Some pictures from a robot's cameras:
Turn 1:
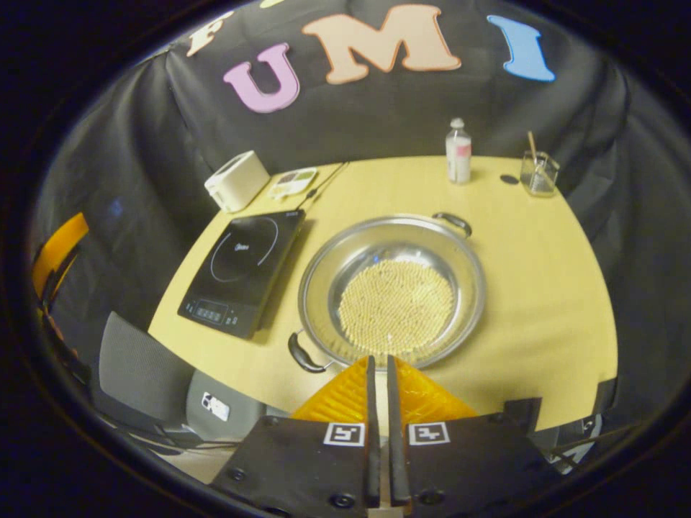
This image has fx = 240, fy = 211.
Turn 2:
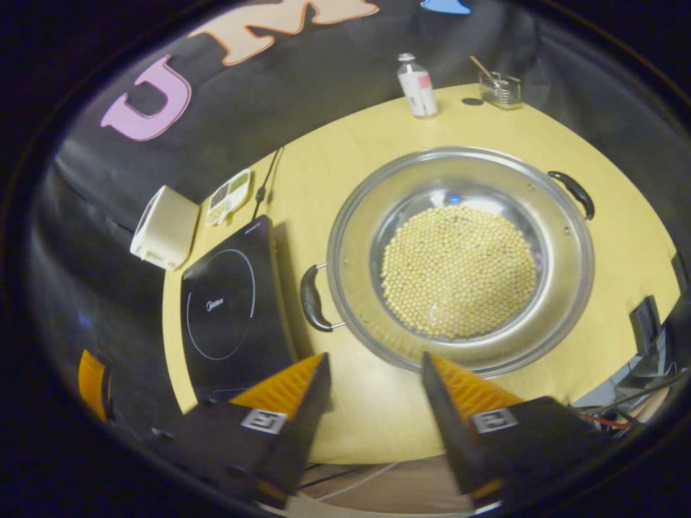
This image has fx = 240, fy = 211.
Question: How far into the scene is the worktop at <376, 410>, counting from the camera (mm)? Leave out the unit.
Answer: 223

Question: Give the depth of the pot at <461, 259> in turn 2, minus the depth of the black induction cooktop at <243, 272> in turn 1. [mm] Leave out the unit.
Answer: -208

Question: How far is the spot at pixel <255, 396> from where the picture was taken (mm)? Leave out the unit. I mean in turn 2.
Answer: 86

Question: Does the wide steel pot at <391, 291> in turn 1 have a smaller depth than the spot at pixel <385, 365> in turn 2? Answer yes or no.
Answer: no

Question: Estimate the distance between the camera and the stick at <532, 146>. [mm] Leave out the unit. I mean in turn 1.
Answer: 368

